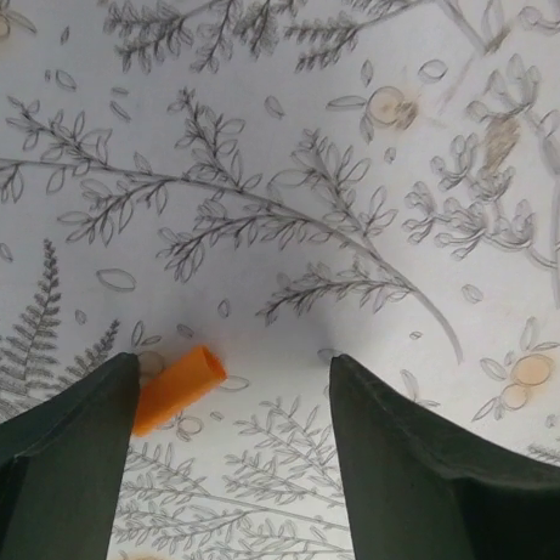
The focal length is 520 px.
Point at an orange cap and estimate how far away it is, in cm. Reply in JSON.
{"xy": [194, 375], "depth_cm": 15.0}
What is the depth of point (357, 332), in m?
0.154
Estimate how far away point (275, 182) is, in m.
0.137
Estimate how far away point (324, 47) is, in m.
0.126
